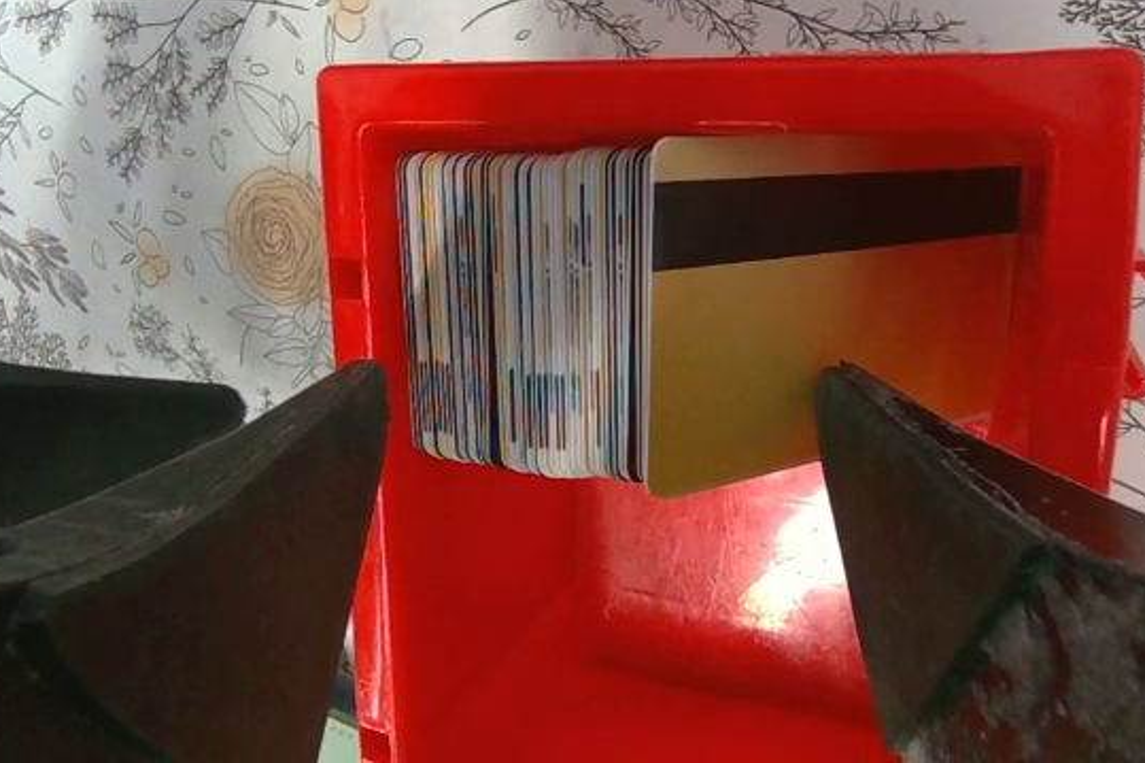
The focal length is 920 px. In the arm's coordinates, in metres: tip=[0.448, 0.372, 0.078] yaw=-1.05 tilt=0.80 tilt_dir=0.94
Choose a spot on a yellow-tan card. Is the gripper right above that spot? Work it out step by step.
Yellow-tan card: at (831, 243)
Where the gripper would land: (600, 376)
Offset right in the picture: about 0.035 m
Offset up in the picture: about 0.023 m
Picture right, in the arm's axes = (cos(yaw), sin(yaw)) = (cos(-1.05), sin(-1.05)) = (0.498, -0.867)
Picture up, in the arm's axes = (-sin(yaw), cos(yaw)) = (0.867, 0.498)
Move = offset right * picture right + offset up * picture up = 0.035 * (0.498, -0.867) + 0.023 * (0.867, 0.498) = (0.037, -0.019) m
Target = tip + move = (0.448, 0.372) + (0.037, -0.019) = (0.485, 0.353) m
Length of the move = sqrt(0.037^2 + (-0.019)^2) = 0.042 m
Lined up (within 0.02 m)? 0.042 >= 0.02, so no
